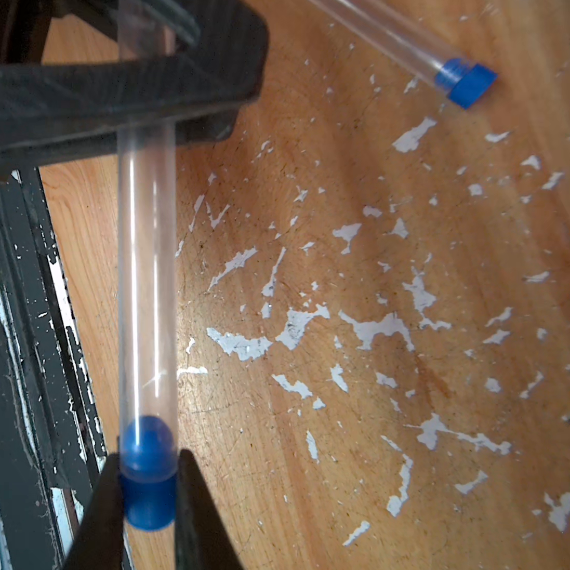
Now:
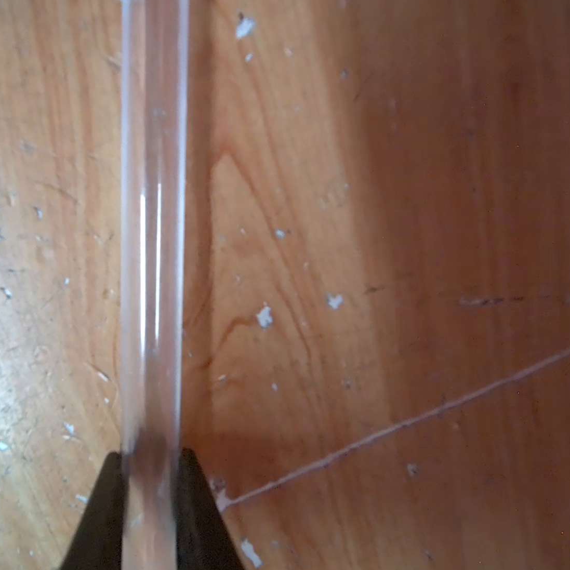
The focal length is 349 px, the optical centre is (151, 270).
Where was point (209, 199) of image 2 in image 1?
out of view
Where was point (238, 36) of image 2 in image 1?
out of view
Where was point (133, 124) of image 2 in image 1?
out of view
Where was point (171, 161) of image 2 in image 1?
out of view
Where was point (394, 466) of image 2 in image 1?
out of view
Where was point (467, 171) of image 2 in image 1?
out of view
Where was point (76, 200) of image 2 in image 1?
out of view
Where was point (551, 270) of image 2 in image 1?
out of view
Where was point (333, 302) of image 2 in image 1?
out of view
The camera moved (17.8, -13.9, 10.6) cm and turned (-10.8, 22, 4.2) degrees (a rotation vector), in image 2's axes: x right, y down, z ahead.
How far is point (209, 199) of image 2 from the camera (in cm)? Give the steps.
In image 1: out of view, so can't triangulate
Estimated depth: about 8.8 cm
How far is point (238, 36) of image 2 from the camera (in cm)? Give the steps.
In image 1: out of view, so can't triangulate
Estimated depth: about 8.0 cm
